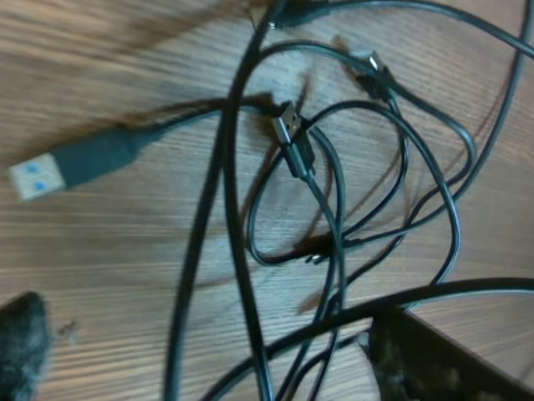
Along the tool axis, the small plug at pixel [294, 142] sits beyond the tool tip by 10 centimetres.
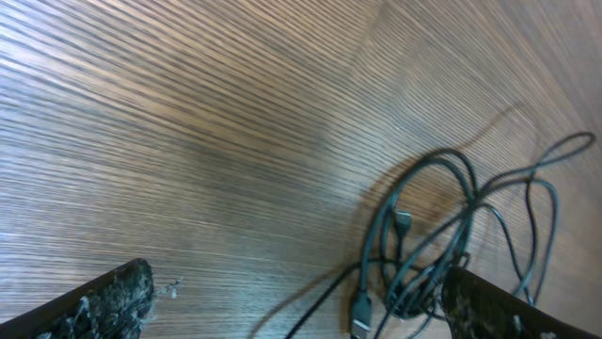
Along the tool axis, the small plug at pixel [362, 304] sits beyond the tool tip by 8 centimetres.
